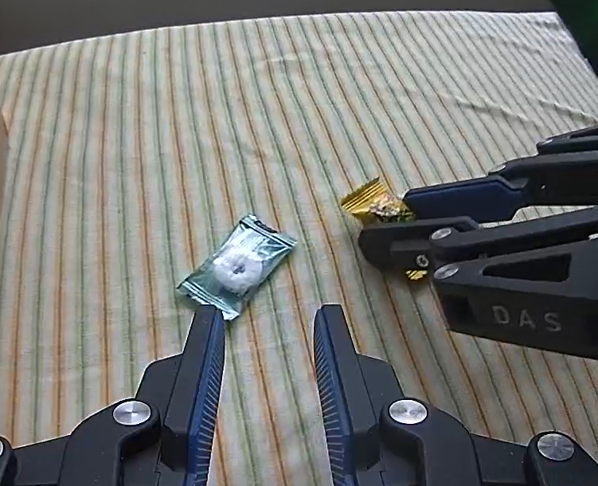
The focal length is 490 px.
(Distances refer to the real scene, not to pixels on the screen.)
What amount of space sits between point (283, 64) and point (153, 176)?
10.7 centimetres

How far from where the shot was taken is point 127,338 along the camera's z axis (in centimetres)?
16.8

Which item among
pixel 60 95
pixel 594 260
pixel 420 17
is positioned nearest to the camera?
pixel 594 260

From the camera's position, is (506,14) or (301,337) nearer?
(301,337)

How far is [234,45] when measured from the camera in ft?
0.893

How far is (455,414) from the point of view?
0.162m

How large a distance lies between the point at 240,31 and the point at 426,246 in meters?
0.193

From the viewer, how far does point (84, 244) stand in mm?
188

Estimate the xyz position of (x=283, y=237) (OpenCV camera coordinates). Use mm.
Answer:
(-6, -2, 198)

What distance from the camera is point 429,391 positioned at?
16.7cm

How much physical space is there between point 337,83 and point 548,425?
0.666 ft

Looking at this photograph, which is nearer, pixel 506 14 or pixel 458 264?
pixel 458 264

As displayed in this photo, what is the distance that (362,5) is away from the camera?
743 mm

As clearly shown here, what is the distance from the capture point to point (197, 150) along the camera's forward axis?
0.223 metres

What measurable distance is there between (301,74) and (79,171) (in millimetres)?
132

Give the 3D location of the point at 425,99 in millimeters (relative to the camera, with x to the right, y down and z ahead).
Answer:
(73, -80, 263)

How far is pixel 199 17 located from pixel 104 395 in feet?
2.194

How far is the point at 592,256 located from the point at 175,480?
0.098m

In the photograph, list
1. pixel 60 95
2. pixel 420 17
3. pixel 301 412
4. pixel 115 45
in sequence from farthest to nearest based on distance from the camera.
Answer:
pixel 420 17
pixel 115 45
pixel 60 95
pixel 301 412

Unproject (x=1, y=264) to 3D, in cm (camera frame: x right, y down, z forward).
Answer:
(-12.3, 1.2, 17.7)

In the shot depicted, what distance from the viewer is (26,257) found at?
0.592 ft

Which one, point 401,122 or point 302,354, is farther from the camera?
point 401,122

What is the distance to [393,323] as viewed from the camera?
18.3cm
